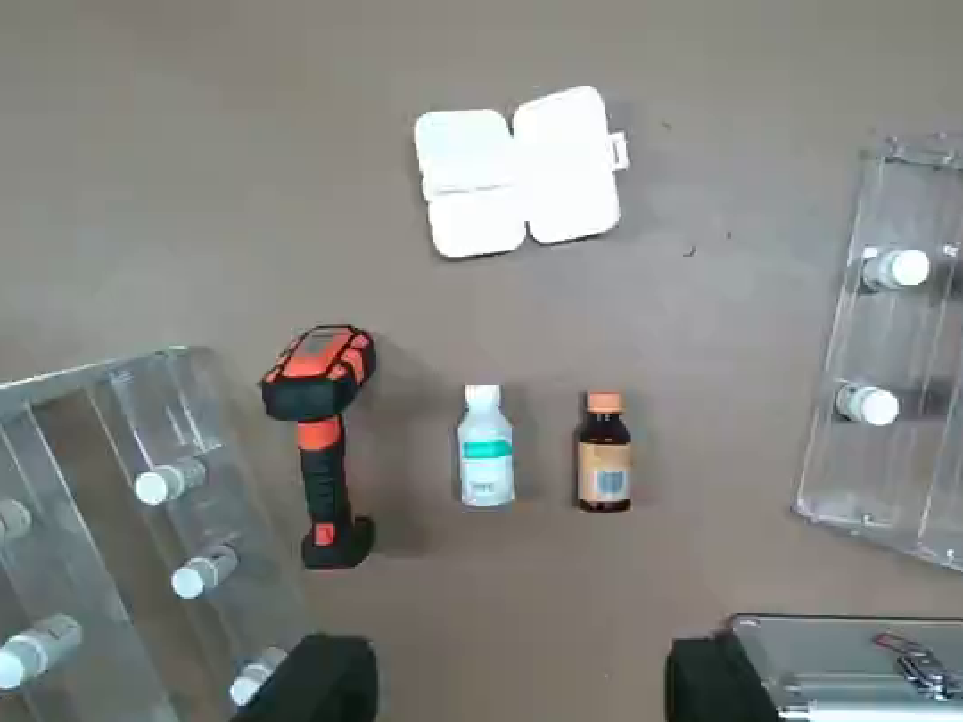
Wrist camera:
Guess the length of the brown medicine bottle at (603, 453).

Somewhere around 9.8 cm.

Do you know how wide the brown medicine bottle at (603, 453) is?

My estimate is 4.6 cm.

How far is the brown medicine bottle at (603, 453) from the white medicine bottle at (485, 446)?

Looks like 9.6 cm.

